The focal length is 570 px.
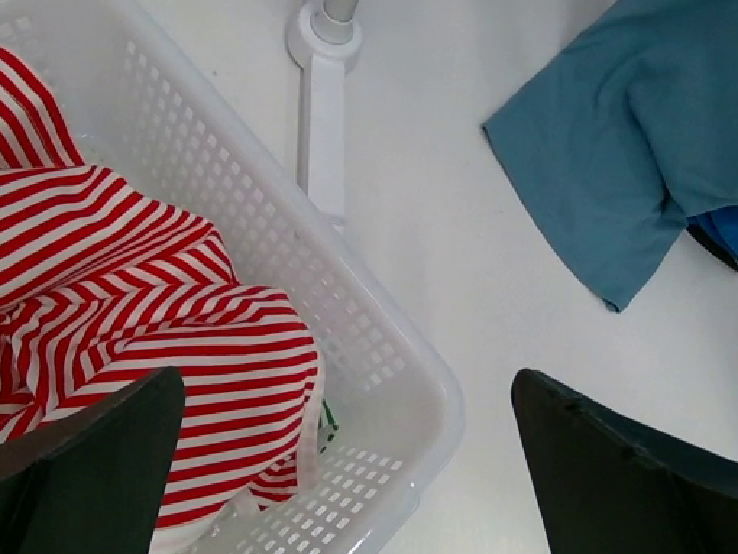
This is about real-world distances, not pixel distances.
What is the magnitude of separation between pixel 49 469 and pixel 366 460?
254 millimetres

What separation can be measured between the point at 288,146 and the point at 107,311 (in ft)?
0.721

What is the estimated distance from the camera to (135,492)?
11.2 centimetres

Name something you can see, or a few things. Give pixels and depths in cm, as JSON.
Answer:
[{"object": "red-striped garment", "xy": [99, 290], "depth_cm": 27.9}]

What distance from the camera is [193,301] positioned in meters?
0.279

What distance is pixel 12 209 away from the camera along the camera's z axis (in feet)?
0.807

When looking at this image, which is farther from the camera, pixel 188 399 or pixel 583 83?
pixel 583 83

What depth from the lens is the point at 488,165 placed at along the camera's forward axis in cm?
50.3

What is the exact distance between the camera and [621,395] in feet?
1.532

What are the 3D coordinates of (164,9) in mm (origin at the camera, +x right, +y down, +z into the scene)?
(-161, -210, 449)

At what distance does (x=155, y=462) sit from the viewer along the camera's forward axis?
0.405 ft

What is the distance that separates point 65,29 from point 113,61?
29mm

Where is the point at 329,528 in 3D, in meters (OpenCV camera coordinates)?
(-0.020, 0.127, 0.277)

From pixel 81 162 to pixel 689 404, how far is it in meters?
0.503

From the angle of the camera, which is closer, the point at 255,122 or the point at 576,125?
the point at 255,122

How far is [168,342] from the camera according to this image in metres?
0.262

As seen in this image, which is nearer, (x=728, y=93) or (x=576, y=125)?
(x=728, y=93)

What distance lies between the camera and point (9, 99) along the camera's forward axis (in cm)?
25.5
